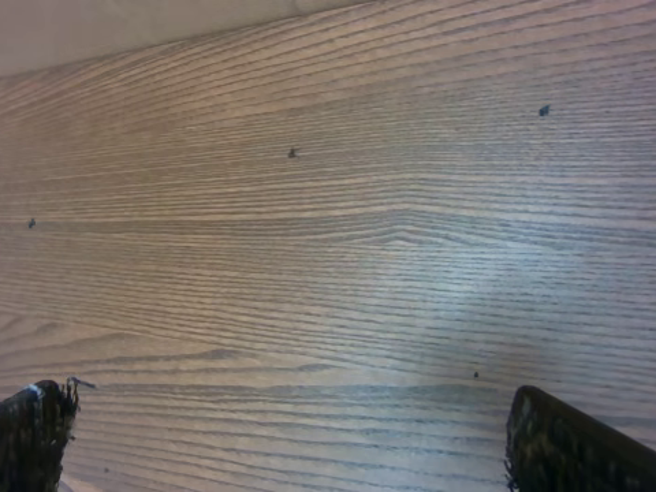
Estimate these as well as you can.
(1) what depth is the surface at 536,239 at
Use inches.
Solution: 10.0in
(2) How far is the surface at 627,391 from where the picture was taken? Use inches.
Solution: 9.0in
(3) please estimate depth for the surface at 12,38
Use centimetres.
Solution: 39.6cm
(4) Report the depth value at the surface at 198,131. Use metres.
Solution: 0.352m
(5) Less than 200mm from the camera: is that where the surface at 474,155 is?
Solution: no
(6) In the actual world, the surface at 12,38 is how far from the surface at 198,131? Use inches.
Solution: 8.9in
